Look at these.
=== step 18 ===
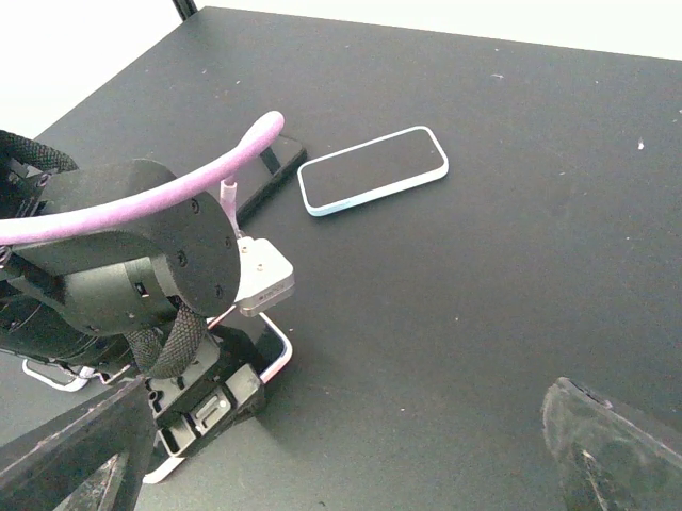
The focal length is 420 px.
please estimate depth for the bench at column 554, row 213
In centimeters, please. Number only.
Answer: 36.8
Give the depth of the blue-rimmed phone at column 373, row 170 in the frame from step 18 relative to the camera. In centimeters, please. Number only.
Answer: 43.3
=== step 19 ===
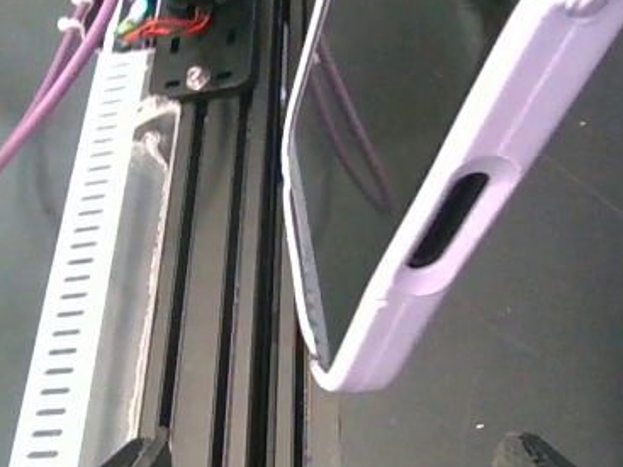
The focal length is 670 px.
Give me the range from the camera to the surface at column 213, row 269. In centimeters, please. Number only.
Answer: 36.7
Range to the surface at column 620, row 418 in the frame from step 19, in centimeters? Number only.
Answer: 28.1
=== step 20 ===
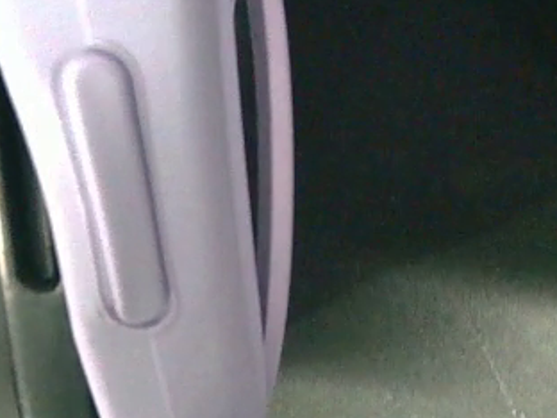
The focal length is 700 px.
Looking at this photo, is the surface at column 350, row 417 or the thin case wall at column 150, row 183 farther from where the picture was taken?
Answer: surface at column 350, row 417
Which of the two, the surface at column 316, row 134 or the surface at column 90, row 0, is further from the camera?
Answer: surface at column 316, row 134
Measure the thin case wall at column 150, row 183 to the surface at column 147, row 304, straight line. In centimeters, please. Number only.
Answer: 0.8
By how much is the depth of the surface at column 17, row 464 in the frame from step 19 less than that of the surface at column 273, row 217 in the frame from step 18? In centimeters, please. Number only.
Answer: 10.8
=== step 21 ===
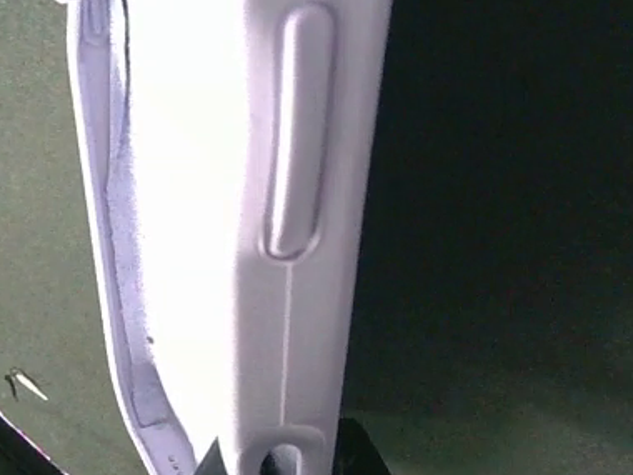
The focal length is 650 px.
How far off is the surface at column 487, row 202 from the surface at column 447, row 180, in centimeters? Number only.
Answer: 0.6
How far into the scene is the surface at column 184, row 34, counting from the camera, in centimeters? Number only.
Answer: 8.4
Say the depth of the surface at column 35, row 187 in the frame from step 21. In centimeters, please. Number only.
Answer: 13.8
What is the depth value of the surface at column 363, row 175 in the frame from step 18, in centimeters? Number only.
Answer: 43.3
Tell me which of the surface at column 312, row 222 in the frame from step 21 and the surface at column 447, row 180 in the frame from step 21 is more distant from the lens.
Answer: surface at column 447, row 180 in the frame from step 21
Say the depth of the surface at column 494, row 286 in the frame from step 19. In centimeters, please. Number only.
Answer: 32.4
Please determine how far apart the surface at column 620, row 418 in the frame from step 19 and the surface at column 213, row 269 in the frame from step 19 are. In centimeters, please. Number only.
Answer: 21.4
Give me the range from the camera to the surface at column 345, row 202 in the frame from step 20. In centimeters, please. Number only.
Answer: 11.4
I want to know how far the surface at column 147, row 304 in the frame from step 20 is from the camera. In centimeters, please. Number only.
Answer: 4.5
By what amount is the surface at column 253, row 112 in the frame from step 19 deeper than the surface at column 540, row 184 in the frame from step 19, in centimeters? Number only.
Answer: 7.1
